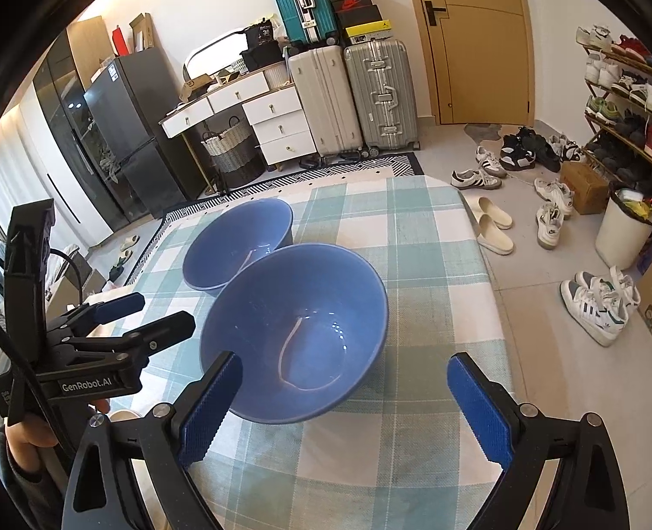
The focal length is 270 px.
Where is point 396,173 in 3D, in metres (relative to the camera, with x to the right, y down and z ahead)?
(0.385, -0.513, 1.371)

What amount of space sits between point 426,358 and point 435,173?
129.4 cm

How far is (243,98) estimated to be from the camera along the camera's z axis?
134.8 centimetres

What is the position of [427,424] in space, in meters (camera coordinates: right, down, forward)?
(0.091, 0.146, 0.196)

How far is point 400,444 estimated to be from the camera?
7.52 inches

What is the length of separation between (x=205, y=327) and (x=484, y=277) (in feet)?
1.038

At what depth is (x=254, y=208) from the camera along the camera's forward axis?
1.296ft

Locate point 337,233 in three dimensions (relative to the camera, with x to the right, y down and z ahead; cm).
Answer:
(1.9, -5.0, 41.6)

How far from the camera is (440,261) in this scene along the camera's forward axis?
0.321 meters

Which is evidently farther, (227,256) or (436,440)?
(227,256)

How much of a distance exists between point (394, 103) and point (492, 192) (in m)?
0.754

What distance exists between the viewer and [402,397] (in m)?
0.223

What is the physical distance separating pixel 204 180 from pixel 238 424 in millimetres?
2184

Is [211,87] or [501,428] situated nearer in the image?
[501,428]

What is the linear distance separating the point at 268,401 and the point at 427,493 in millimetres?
167

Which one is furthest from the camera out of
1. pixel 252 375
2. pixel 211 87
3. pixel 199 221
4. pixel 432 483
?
pixel 211 87

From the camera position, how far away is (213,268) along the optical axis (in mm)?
369

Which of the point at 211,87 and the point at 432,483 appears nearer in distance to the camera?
the point at 432,483

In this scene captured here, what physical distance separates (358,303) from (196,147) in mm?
2155

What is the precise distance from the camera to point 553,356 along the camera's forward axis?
0.519 meters

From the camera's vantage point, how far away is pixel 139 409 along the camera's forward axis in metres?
0.295

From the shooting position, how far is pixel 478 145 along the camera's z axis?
55.61 inches

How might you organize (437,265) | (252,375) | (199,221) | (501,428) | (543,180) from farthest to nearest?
(543,180), (199,221), (437,265), (252,375), (501,428)
